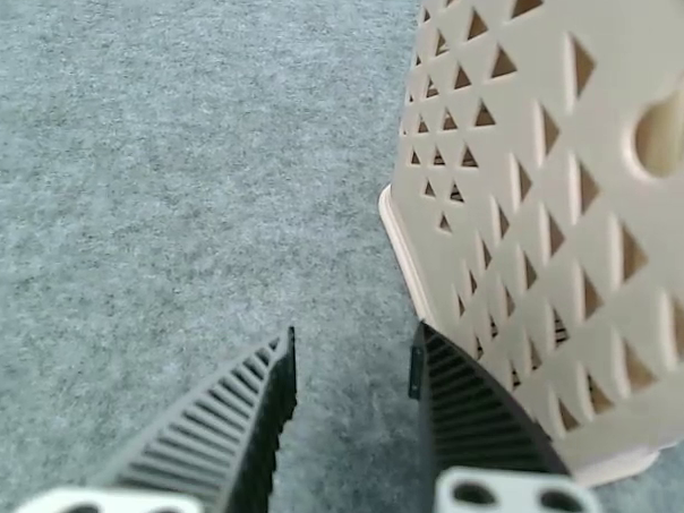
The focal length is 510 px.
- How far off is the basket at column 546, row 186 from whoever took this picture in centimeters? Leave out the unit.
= 10.5
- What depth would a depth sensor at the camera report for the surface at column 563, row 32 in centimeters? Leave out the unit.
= 9.1
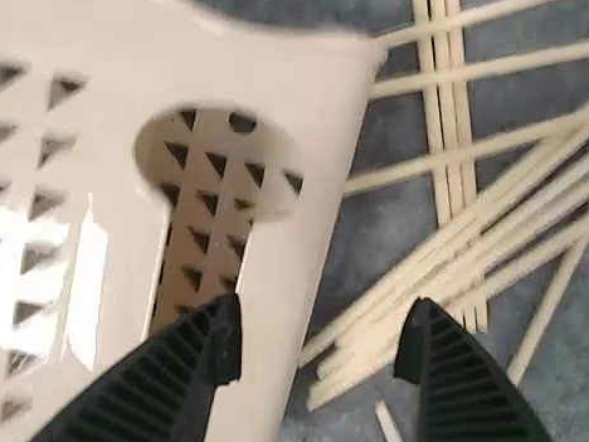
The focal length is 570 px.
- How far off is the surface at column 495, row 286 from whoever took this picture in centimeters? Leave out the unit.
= 25.6
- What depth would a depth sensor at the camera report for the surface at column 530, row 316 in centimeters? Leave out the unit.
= 26.2
